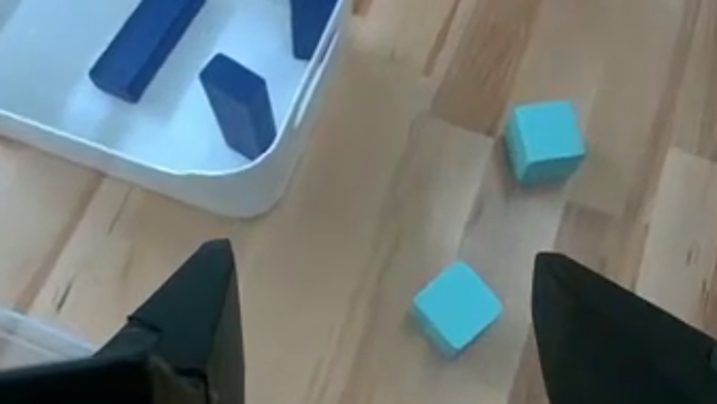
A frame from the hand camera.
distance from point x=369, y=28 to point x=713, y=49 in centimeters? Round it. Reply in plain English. The distance from point x=369, y=28 to point x=713, y=49 is 20 cm.
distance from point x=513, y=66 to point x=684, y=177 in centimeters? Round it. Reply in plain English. The distance from point x=513, y=66 to point x=684, y=177 is 11 cm.
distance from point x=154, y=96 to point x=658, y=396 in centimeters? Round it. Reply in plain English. The distance from point x=154, y=96 to point x=658, y=396 is 34 cm.
